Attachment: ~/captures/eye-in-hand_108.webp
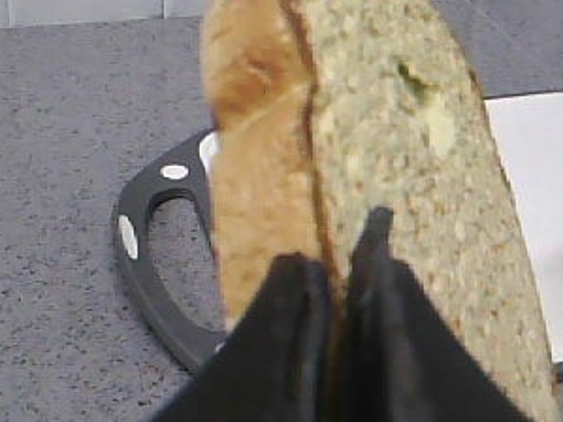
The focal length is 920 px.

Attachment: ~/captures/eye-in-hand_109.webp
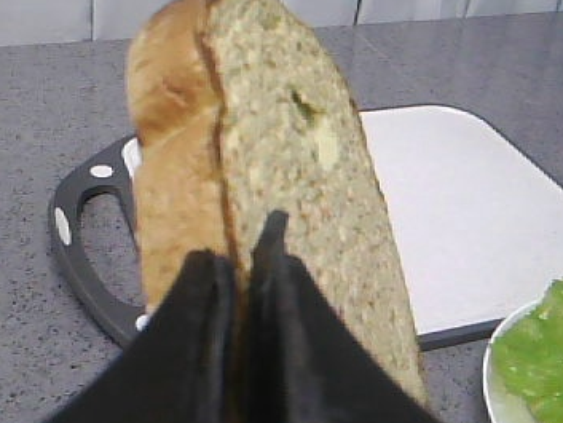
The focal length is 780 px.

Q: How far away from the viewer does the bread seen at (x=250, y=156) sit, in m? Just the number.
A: 0.138
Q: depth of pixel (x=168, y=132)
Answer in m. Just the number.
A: 0.138
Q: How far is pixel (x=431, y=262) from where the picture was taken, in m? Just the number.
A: 0.497
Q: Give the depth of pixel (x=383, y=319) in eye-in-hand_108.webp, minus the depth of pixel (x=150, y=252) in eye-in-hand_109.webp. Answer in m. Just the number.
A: -0.034
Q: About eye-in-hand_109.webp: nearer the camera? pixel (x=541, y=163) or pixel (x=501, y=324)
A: pixel (x=501, y=324)
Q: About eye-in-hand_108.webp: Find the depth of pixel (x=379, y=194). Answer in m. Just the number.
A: 0.141
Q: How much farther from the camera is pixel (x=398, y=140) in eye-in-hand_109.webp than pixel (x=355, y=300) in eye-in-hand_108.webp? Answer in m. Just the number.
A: 0.497
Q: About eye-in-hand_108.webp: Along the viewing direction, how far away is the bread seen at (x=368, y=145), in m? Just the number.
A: 0.142
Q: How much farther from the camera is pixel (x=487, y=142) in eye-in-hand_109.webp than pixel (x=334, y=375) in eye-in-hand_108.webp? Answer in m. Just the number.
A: 0.509
